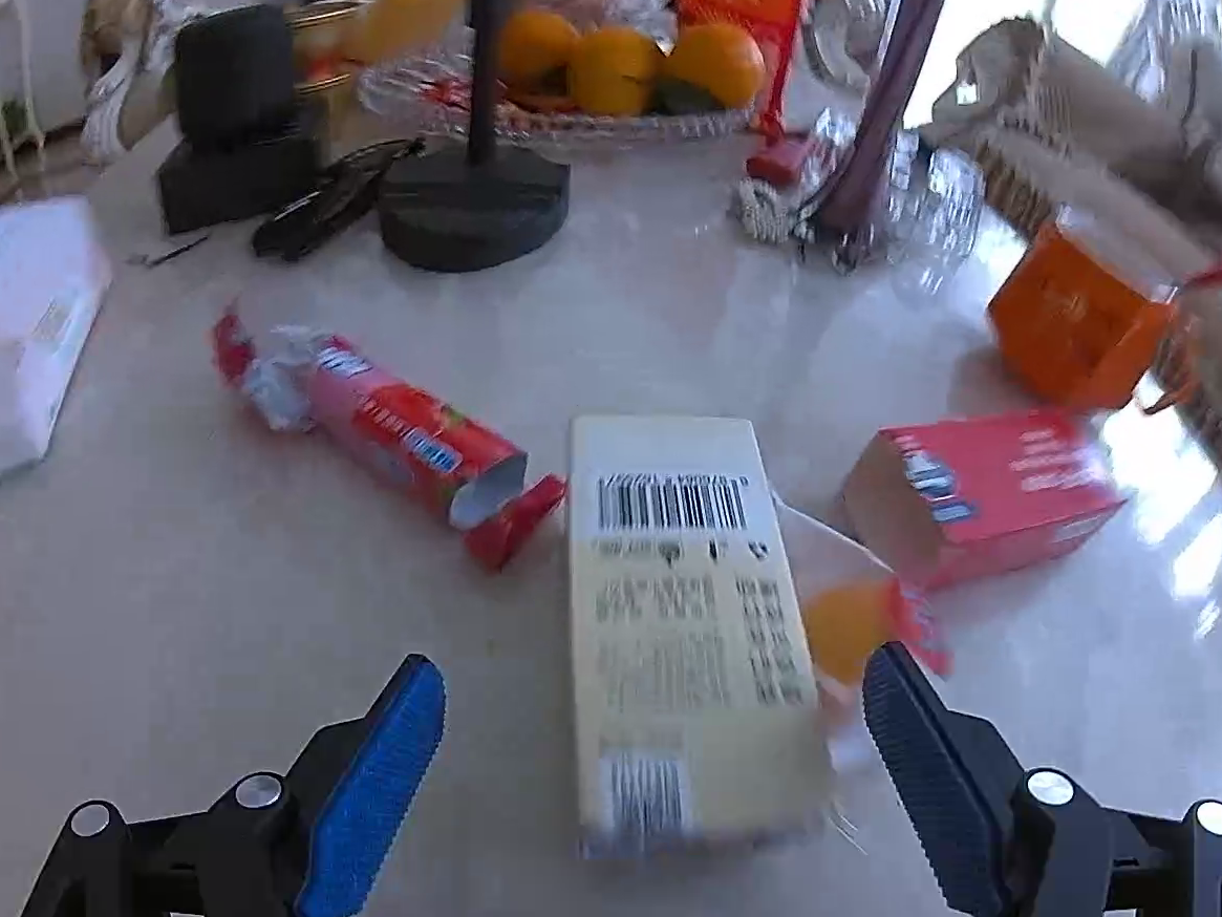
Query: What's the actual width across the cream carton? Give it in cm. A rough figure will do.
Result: 5
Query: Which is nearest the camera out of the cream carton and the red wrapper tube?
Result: cream carton
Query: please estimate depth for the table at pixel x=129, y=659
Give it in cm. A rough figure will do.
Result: 13
